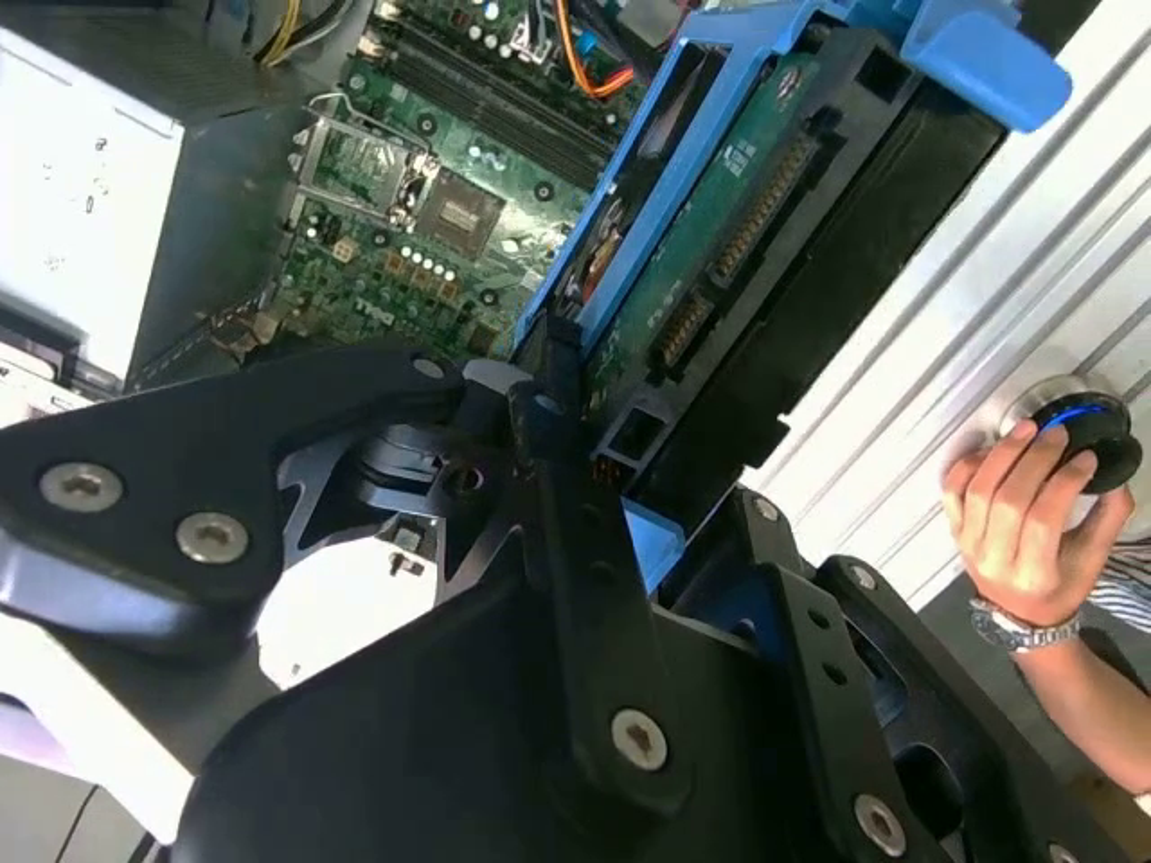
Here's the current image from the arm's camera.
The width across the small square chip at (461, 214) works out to 0.04 m.
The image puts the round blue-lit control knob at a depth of 0.43 m.
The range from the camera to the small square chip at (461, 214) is 0.42 m.
